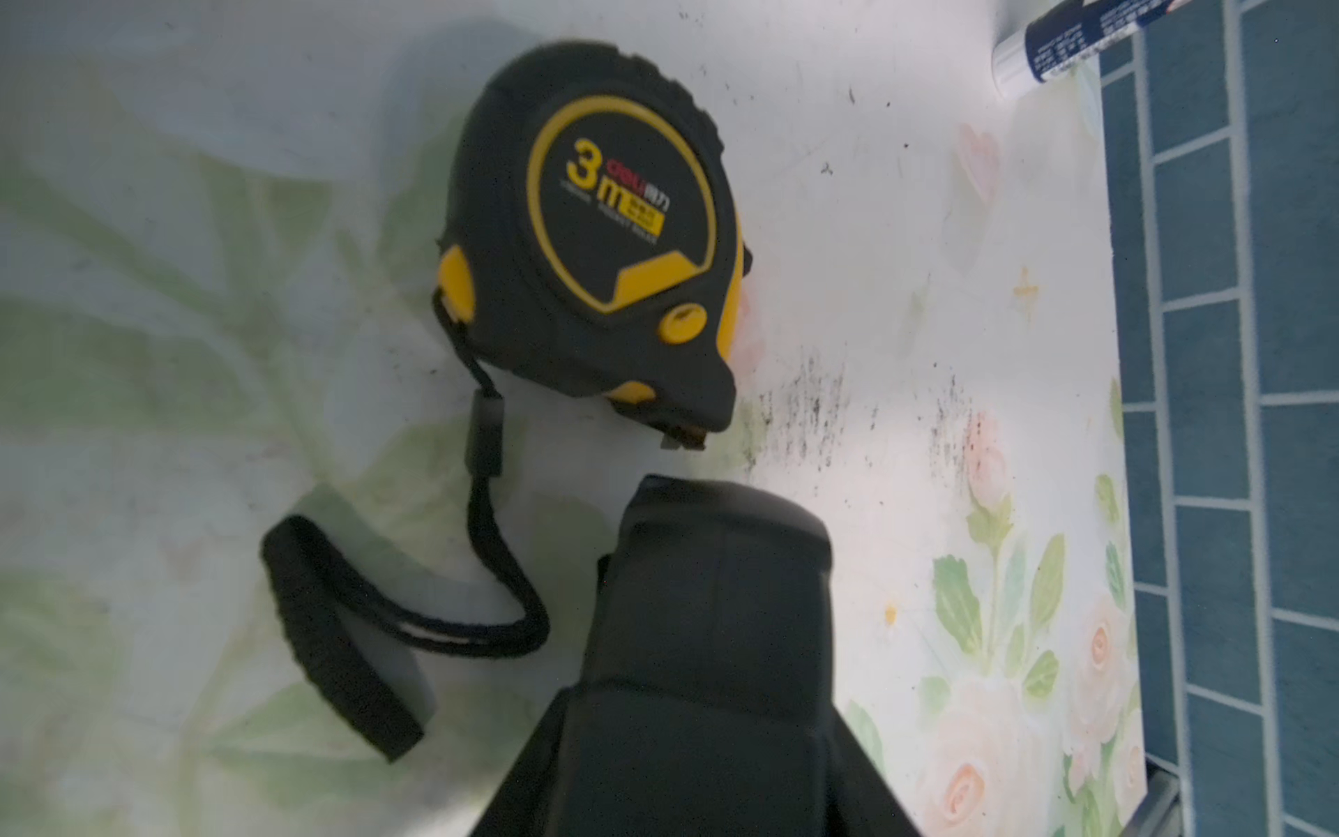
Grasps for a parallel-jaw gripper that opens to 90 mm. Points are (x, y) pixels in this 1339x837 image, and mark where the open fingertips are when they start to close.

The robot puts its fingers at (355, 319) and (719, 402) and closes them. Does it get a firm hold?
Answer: Yes

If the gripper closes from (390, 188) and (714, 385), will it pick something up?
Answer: Yes

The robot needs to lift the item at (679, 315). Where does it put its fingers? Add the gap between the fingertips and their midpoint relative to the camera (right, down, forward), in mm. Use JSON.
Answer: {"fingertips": [[473, 86], [706, 429]], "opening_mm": 90, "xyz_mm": [-17, -35, 114]}

